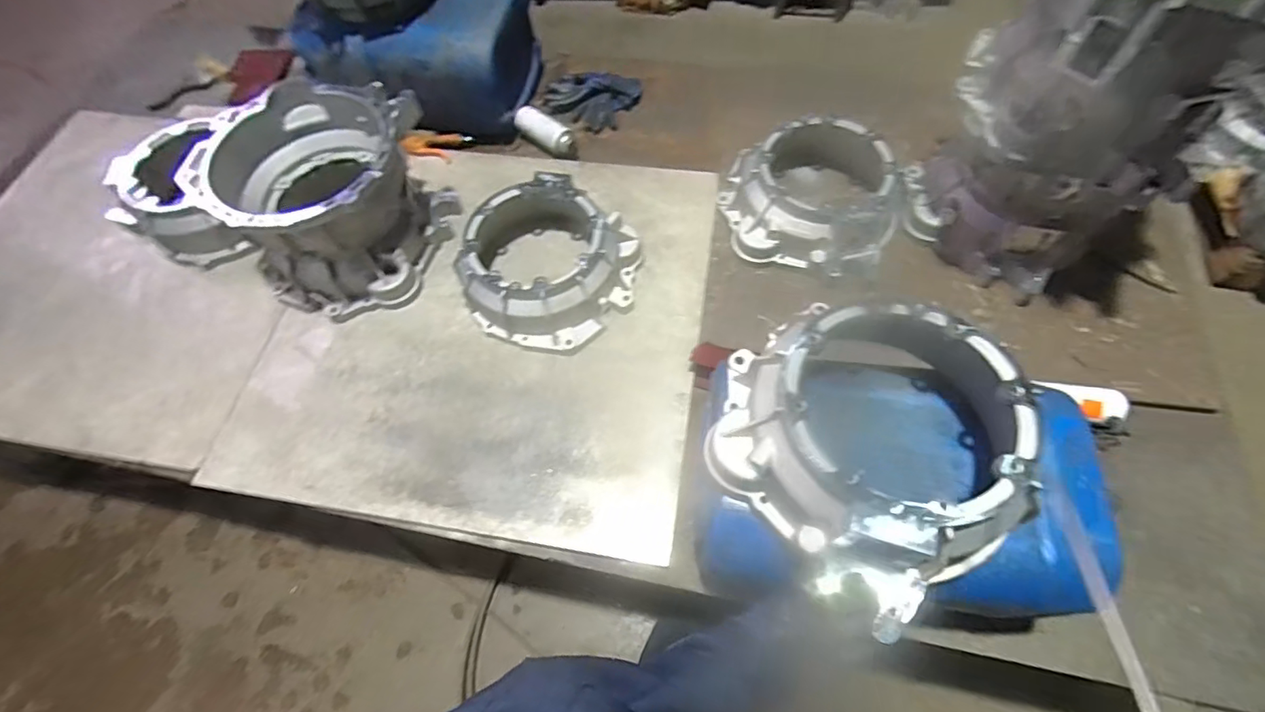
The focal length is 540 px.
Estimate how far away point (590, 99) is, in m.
1.236
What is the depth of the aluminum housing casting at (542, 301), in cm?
98.3
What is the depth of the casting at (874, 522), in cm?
57.7
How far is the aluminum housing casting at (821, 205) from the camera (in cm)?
102.6
